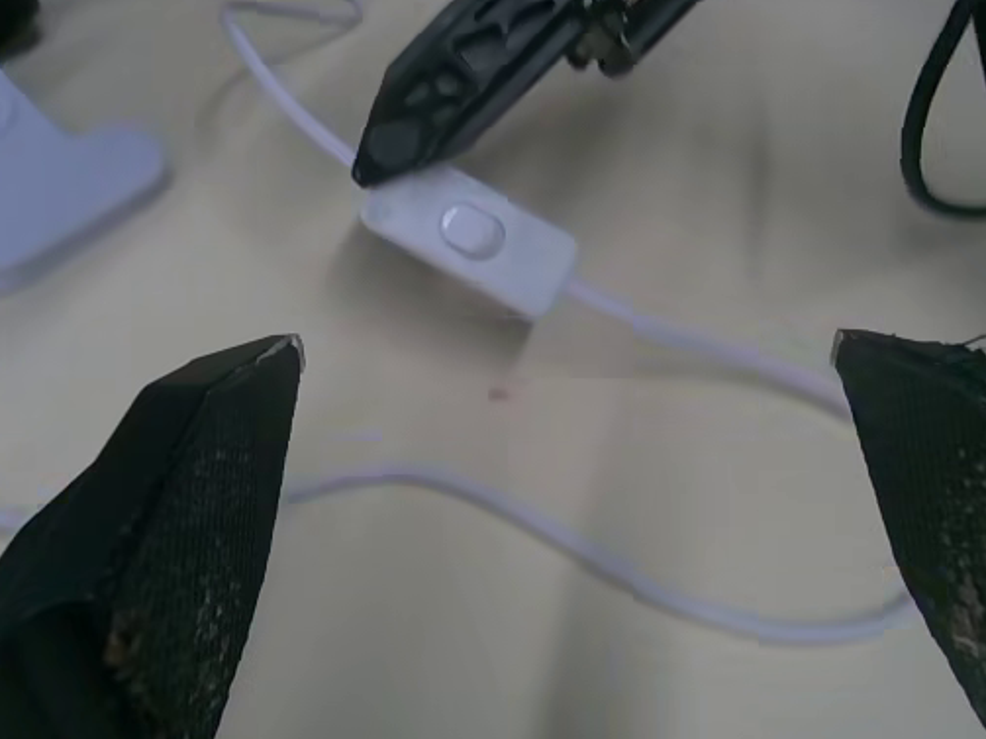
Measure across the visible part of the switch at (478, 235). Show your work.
Actual size ≈ 1.8 cm
Opposite edges: (443, 214), (500, 248)
Apparent size = √((500 - 443)² + (248 - 214)²) = 66 px
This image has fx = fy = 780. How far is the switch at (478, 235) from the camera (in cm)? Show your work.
Depth = focal length × actual size / apparent size = 780 × 1.8 / 66 = 21.3 cm
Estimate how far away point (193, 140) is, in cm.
27.9
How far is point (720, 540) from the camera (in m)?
0.193
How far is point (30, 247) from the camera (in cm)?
22.1
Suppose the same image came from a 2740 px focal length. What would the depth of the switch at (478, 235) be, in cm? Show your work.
Depth = focal length × actual size / apparent size = 2740 × 1.8 / 66 = 74.7 cm
